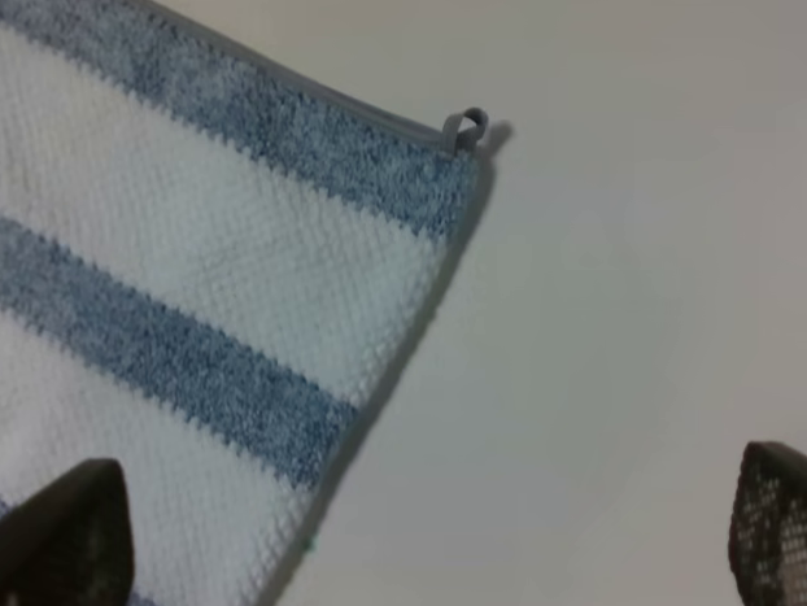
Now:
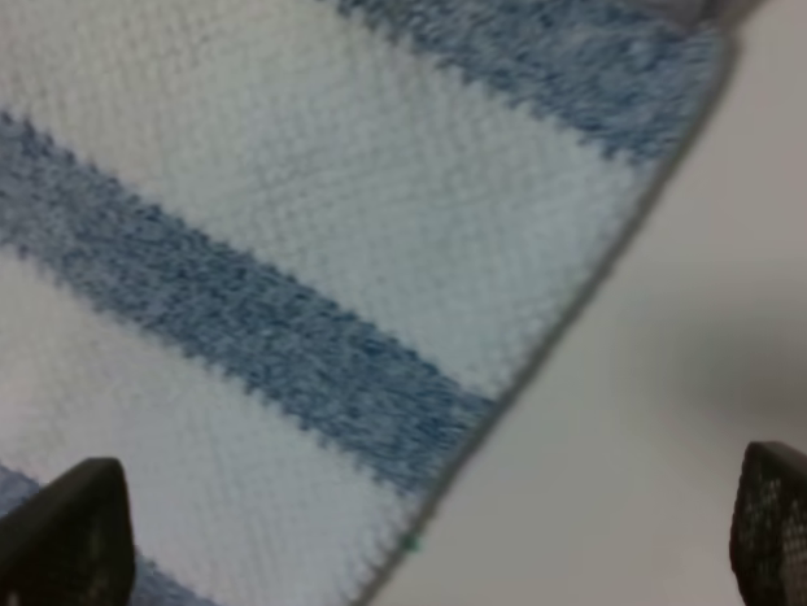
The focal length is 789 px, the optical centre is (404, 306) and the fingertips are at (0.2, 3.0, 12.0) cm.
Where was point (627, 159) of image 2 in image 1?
[427, 234]
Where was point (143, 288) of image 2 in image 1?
[119, 346]
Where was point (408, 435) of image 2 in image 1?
[297, 437]
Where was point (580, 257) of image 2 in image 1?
[406, 299]
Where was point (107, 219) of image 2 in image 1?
[99, 300]
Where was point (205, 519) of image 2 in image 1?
[151, 529]
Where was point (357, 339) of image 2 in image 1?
[264, 371]
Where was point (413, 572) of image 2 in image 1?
[310, 573]
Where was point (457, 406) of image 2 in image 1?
[331, 411]
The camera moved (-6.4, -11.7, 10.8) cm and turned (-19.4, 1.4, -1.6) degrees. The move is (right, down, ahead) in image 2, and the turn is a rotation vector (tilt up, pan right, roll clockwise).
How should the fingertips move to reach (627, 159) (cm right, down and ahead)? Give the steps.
In image 1: (427, 234)
Lens distortion: small
Without the rotation = (427, 234) rotated by (19.4, -1.4, 1.6) degrees = (415, -55)
Disparity in y = -55 - 159 = -214 px
Pixels from centre = -55 - 306 = -361 px
Depth = (focal length * move down - pixels from centre * move ahead) / disparity = (789 * (-11.7) - (-361) * 10.8) / (-214) = (-9231.3 - (-3898.8)) / (-214) = -5332.5 / (-214) = 24.9 cm
Right of the camera = (x - centre x) * depth / focal length = (627 - 404) * 24.9 / 789 = 7.0 cm
Down from the camera = (y - centre y) * depth / focal length = (159 - 306) * 24.9 / 789 = -4.6 cm
Offset = (right, down, depth) - fingertips = (7.0, -4.6, 24.9) - (0.2, 3.0, 12.0) = (6.8, -7.6, 12.9) cm
Would the fingertips close on that exact spot? no
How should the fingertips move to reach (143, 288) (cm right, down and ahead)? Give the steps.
In image 1: (119, 346)
Lens distortion: small
Without the rotation = (119, 346) rotated by (19.4, -1.4, 1.6) degrees = (87, 62)
Disparity in y = 62 - 288 = -226 px
Pixels from centre = 62 - 306 = -244 px
Depth = (focal length * move down - pixels from centre * move ahead) / disparity = (789 * (-11.7) - (-244) * 10.8) / (-226) = (-9231.3 - (-2635.2)) / (-226) = -6596.1 / (-226) = 29.2 cm
Right of the camera = (x - centre x) * depth / focal length = (143 - 404) * 29.2 / 789 = -9.7 cm
Down from the camera = (y - centre y) * depth / focal length = (288 - 306) * 29.2 / 789 = -0.7 cm
Offset = (right, down, depth) - fingertips = (-9.7, -0.7, 29.2) - (0.2, 3.0, 12.0) = (-9.9, -3.7, 17.2) cm
Would the fingertips close on that exact spot? no
